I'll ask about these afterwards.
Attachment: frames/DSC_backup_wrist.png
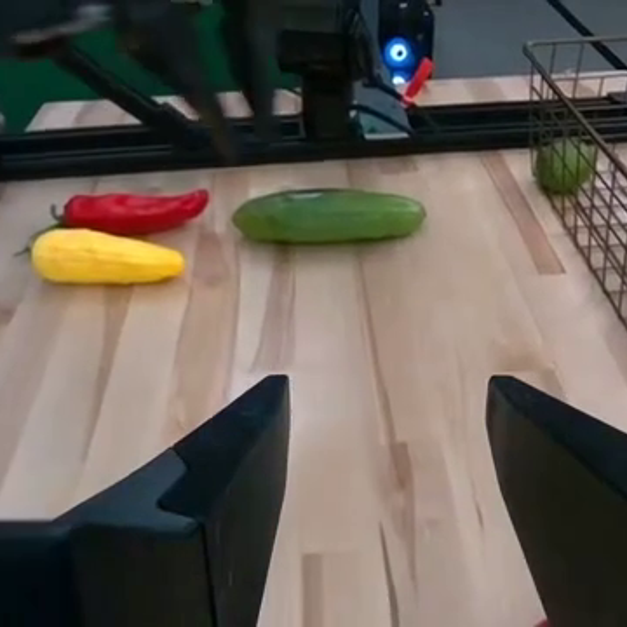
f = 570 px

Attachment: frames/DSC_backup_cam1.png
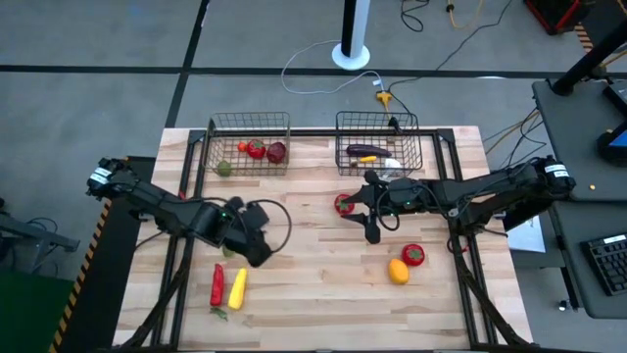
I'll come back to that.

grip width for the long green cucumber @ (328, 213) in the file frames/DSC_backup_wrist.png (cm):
4.6
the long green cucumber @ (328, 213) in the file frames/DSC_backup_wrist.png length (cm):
16.5
